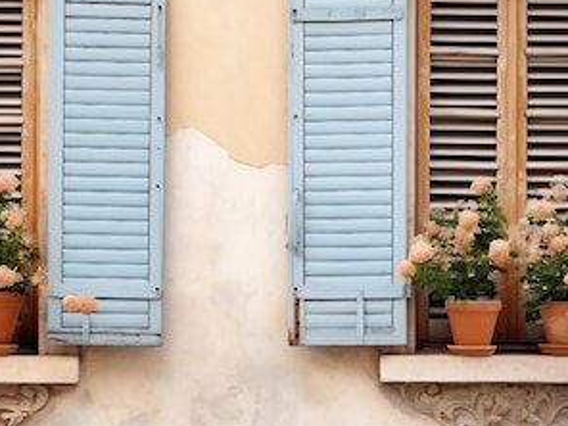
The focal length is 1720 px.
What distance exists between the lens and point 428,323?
25.1ft

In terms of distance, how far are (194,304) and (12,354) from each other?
0.81 m

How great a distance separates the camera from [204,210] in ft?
24.3

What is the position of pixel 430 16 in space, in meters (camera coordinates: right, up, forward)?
(0.65, 0.87, 7.66)

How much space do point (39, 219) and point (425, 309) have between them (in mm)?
1749

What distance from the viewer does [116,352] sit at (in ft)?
24.2

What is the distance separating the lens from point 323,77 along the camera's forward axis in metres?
7.33

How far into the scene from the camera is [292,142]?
732 centimetres

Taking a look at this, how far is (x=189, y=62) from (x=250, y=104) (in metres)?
0.32

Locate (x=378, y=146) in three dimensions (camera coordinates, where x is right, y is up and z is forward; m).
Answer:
(0.40, 0.28, 7.31)

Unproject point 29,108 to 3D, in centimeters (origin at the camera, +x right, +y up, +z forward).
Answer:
(-113, 47, 760)

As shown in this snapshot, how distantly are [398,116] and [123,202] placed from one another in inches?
48.2

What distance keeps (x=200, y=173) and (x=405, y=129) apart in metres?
0.90

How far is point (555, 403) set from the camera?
7368 millimetres

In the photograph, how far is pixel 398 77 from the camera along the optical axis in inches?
288

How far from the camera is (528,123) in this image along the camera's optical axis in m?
7.69

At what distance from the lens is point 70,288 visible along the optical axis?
23.7 ft

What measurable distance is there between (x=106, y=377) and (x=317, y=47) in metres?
1.68
